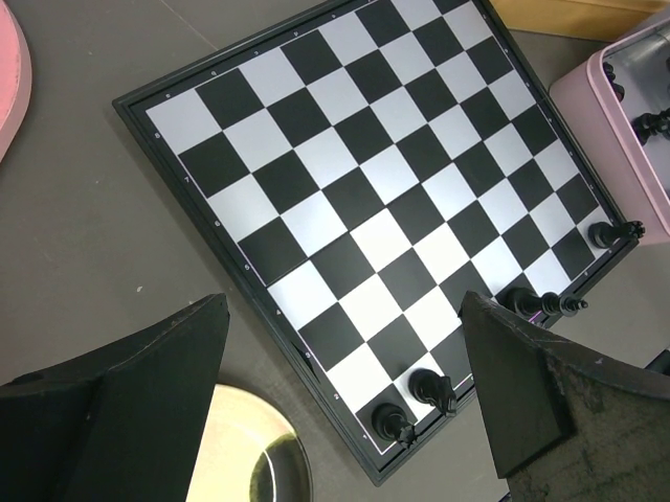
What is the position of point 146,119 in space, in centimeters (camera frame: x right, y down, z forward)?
(-13.0, -8.8, 27.1)

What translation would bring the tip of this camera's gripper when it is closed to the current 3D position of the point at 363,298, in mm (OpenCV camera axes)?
(16, 15, 146)

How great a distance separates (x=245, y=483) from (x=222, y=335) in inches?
7.22

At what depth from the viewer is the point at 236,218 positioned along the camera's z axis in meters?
0.279

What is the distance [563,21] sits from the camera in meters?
0.382

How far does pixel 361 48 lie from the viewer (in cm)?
32.0

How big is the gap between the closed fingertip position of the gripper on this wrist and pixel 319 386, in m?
0.149

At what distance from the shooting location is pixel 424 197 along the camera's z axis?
1.044ft

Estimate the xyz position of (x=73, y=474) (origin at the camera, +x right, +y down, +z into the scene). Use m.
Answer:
(-0.045, 0.038, 0.069)

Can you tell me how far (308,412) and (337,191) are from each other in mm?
162

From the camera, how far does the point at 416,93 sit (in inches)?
12.90

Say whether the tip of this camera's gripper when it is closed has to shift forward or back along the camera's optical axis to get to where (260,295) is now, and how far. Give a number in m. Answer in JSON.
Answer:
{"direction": "forward", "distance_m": 0.128}

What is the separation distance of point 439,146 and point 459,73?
70mm

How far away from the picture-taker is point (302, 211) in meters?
0.291

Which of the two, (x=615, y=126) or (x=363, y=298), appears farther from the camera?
(x=615, y=126)

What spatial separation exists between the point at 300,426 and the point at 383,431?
6.0 cm

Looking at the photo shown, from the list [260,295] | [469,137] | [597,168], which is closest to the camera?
[260,295]

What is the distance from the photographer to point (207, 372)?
12.8 centimetres

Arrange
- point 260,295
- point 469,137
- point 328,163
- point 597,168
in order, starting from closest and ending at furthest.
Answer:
point 260,295 < point 328,163 < point 469,137 < point 597,168

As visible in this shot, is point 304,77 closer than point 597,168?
Yes

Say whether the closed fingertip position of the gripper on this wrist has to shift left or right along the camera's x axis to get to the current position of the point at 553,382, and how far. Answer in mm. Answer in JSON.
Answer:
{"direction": "right", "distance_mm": 42}

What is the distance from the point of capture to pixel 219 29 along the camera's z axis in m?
0.311

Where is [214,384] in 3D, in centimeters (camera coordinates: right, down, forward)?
(-4.2, 4.4, 13.4)

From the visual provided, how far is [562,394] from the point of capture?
7.9 cm

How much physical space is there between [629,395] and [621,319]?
39.4cm
